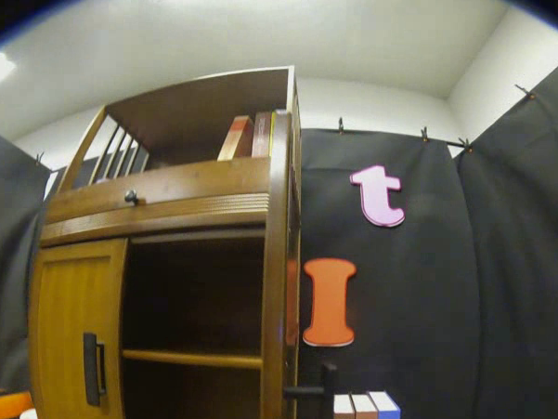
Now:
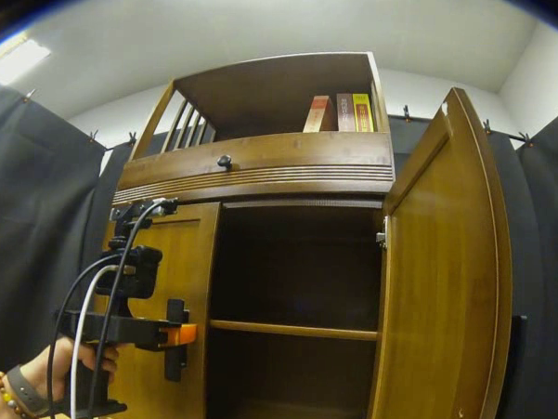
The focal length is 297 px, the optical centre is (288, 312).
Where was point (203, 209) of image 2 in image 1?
[113, 246]
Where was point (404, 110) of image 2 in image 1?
[339, 122]
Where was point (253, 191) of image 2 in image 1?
[158, 226]
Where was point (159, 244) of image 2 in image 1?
[77, 280]
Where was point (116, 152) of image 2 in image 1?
[60, 175]
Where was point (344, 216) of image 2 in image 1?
[251, 245]
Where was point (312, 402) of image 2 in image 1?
out of view
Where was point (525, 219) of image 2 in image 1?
[460, 229]
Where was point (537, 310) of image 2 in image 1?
[473, 319]
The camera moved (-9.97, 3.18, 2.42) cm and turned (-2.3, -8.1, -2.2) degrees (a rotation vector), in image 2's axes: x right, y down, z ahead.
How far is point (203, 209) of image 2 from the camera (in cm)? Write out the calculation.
Match in image 1: (113, 246)
Lens distortion: too large to triangulate
Depth by eye ≈ 48.0 cm
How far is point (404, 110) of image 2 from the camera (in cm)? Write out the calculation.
Match in image 1: (339, 122)
Lens distortion: too large to triangulate
Depth by eye ≈ 86.5 cm
